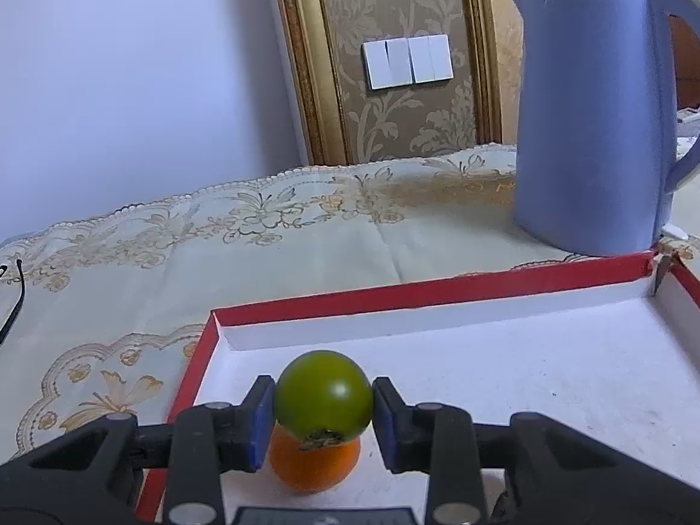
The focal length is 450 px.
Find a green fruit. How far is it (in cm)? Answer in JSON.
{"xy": [323, 394], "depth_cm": 12.8}
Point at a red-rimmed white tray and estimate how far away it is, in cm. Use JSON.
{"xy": [618, 348], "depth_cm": 23.4}
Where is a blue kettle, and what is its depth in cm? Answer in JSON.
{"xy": [602, 170], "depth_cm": 29.1}
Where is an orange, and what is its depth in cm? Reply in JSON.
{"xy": [316, 470], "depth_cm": 18.6}
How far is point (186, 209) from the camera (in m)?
0.54
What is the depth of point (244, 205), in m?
0.52
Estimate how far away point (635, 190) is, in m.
0.29
